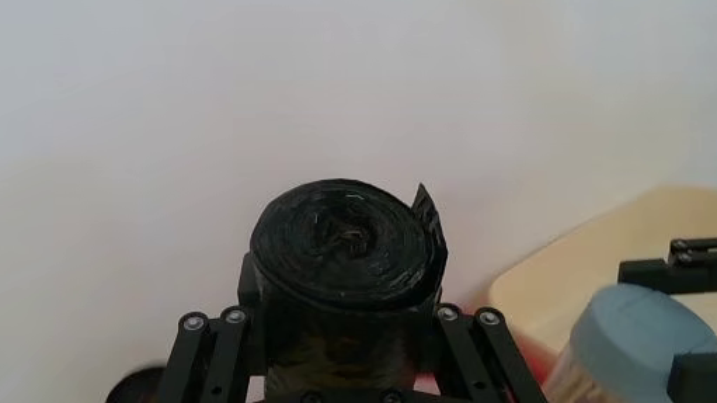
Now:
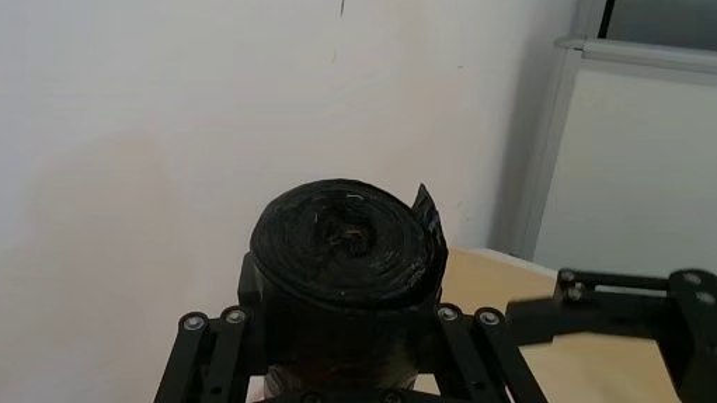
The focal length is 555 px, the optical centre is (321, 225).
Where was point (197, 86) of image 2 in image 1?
[533, 33]
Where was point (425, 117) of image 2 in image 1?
[691, 80]
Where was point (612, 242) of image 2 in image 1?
out of view
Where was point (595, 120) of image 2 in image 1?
out of view
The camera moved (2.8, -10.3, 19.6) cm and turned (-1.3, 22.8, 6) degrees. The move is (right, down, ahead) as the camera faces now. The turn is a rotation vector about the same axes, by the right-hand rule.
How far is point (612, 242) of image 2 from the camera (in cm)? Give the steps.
Same point in image 1: out of view, so can't triangulate
Estimated depth: about 80.0 cm
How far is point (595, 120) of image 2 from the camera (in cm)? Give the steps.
Same point in image 1: out of view, so can't triangulate
Estimated depth: about 74.7 cm
